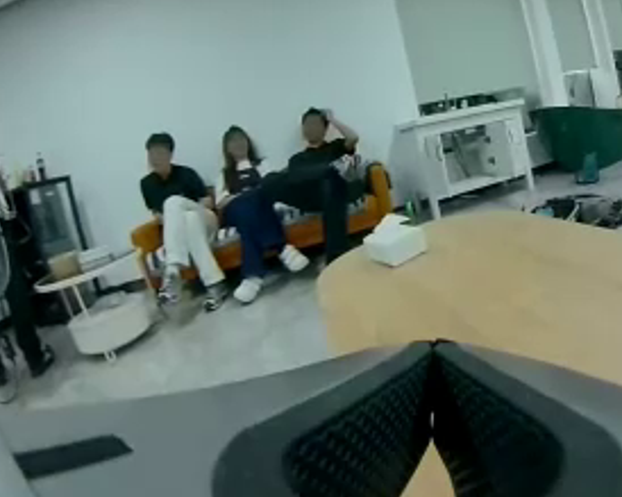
> What's the distance to the sofa near 377,189 from the camera position?
2.24 m or so.
